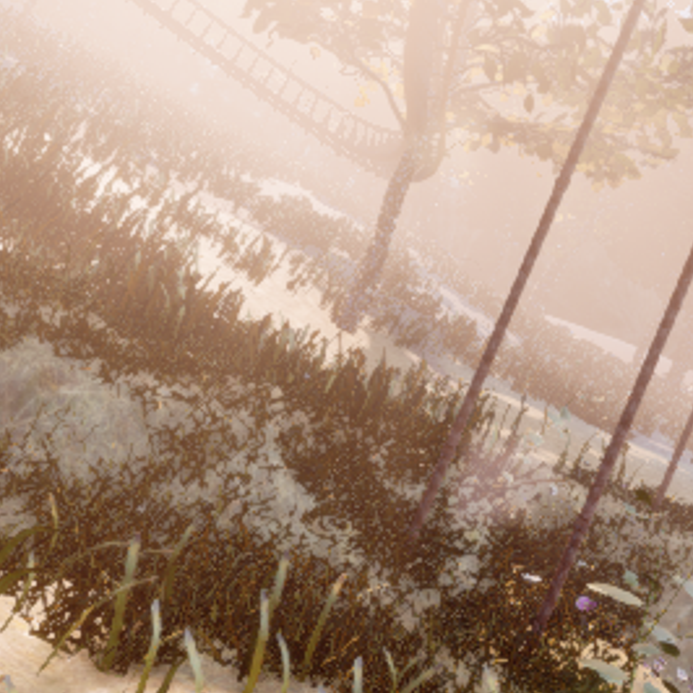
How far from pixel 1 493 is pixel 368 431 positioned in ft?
16.5

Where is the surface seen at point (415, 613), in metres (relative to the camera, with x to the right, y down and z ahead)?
(0.88, 3.09, 9.98)

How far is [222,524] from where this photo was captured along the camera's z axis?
10.5 metres

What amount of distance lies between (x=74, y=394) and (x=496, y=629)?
19.4ft

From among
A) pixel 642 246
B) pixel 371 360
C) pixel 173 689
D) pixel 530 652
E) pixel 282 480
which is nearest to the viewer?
pixel 173 689

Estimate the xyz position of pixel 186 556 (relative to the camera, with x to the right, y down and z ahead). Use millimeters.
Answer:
(-1700, 2311, 9948)

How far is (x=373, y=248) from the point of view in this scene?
81.7 ft

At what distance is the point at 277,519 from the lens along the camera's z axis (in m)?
10.4

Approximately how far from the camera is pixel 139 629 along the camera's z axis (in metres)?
8.17

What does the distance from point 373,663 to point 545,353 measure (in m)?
38.6

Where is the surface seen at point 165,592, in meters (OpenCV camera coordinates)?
(-1.57, 2.22, 8.16)

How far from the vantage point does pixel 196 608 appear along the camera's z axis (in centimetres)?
836

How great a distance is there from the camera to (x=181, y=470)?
1085cm

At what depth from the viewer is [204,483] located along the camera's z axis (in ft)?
34.7

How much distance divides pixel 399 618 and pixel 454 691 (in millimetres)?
1915

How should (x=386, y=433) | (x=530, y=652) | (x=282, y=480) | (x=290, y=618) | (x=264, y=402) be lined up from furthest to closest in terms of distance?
(x=386, y=433) → (x=264, y=402) → (x=282, y=480) → (x=530, y=652) → (x=290, y=618)

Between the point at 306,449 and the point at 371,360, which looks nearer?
the point at 306,449

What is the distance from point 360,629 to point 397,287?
88.1ft

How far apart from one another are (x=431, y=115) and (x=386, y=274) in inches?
627

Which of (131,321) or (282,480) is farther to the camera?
(131,321)

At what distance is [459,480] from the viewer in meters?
13.3

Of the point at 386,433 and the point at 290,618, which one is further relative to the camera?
the point at 386,433

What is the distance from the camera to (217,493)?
10.7 meters
